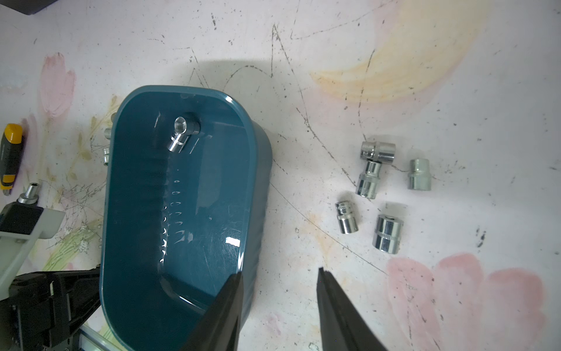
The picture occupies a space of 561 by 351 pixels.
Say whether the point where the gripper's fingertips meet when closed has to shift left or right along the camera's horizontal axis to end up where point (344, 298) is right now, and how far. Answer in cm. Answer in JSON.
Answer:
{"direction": "right", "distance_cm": 2.5}

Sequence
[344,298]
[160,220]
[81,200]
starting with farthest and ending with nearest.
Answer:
[81,200] → [160,220] → [344,298]

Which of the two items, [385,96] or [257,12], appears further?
[257,12]

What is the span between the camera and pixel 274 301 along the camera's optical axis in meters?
0.216

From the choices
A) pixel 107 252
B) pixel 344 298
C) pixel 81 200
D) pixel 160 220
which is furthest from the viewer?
pixel 81 200

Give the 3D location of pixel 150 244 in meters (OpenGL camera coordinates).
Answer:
(-0.164, -0.087, -0.252)

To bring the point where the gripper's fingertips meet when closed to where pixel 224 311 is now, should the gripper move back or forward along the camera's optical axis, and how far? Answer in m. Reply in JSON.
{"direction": "back", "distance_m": 0.026}

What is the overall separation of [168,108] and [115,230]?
136mm

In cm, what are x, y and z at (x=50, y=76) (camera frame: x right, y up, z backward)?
(-41.0, 16.0, -35.4)

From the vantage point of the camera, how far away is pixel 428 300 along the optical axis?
0.547ft

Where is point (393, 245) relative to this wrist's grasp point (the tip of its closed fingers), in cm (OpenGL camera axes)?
(9.4, -0.5, -6.5)

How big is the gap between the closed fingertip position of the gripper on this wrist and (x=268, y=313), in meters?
0.157

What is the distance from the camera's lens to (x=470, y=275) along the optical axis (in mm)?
156

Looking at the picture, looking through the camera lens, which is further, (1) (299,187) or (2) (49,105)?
(2) (49,105)

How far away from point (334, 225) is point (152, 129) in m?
0.223

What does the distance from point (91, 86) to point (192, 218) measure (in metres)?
0.274

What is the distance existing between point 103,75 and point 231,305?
38.9 cm

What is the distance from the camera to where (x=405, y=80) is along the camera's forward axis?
0.551ft

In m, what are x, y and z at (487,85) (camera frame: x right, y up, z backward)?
(0.160, 0.061, -0.150)

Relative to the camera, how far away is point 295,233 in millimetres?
205

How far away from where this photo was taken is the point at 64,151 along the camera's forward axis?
1.136 feet

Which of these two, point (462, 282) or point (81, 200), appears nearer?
point (462, 282)

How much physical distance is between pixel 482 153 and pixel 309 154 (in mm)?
135

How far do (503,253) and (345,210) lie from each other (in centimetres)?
11.7

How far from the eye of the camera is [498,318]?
0.497 feet

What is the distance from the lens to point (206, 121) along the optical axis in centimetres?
23.5

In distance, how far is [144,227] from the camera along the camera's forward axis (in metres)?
0.242
